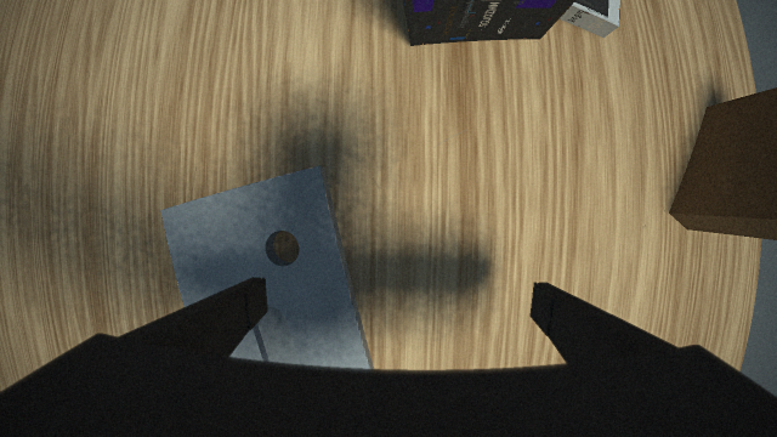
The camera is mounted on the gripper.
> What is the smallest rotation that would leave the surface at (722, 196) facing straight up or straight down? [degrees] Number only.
90
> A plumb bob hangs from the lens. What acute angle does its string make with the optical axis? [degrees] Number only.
3
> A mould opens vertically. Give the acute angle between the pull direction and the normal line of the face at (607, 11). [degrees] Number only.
1
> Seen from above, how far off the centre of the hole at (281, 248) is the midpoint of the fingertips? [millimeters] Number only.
60
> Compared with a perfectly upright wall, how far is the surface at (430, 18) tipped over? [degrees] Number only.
0
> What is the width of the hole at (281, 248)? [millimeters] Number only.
18
